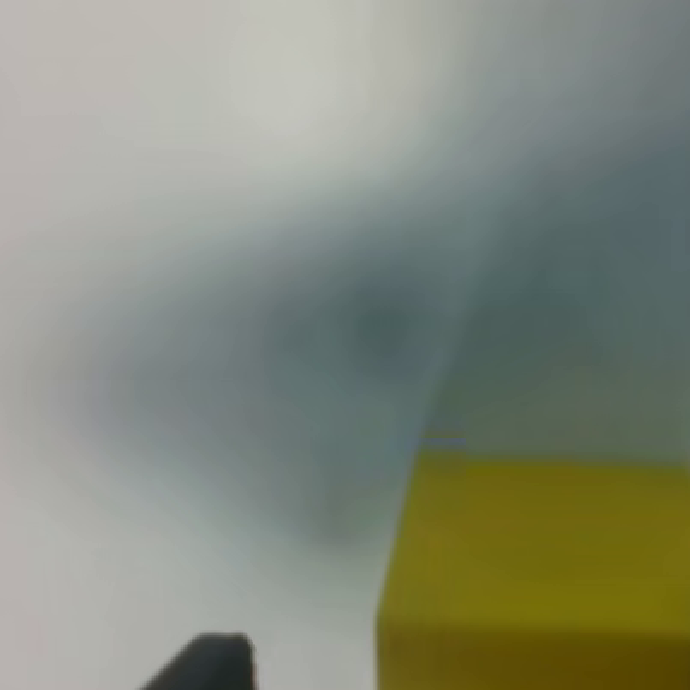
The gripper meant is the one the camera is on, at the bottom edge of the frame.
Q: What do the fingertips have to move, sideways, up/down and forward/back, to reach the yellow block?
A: Right by 0.7cm, up by 0.9cm and back by 0.6cm.
